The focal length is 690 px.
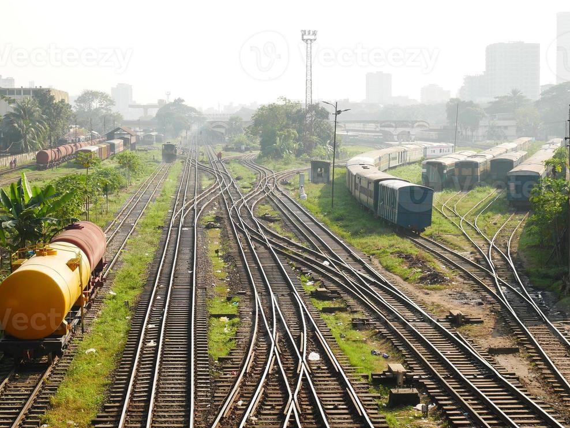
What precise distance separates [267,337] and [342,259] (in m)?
11.7

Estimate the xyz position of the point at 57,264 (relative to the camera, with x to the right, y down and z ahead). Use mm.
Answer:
(-5914, 1305, 18168)

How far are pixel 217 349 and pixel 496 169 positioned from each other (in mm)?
44596

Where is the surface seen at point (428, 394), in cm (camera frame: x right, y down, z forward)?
(334, 417, 1599)

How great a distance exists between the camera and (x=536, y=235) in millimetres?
34804

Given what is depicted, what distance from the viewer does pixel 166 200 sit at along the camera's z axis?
171 ft

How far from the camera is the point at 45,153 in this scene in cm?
7252

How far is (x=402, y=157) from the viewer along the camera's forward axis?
260ft

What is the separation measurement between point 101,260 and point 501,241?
20.0 metres

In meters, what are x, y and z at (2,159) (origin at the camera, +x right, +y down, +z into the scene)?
(-29.99, -5.83, 74.29)

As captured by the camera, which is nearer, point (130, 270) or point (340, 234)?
point (130, 270)

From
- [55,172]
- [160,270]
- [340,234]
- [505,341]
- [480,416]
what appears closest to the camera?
[480,416]

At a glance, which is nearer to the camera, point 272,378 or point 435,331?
point 272,378

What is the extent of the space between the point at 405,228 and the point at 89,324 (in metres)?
20.7

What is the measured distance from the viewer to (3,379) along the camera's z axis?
54.4ft

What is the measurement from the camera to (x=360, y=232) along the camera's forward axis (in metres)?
37.9

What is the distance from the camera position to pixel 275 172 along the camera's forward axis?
72698mm

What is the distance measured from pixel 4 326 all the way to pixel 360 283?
44.6 feet

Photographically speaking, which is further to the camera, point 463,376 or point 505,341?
point 505,341

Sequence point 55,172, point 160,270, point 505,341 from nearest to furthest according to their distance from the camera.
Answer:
point 505,341, point 160,270, point 55,172

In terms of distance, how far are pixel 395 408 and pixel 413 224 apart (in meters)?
21.9

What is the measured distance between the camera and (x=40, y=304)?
55.7 feet

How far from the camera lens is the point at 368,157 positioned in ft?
210
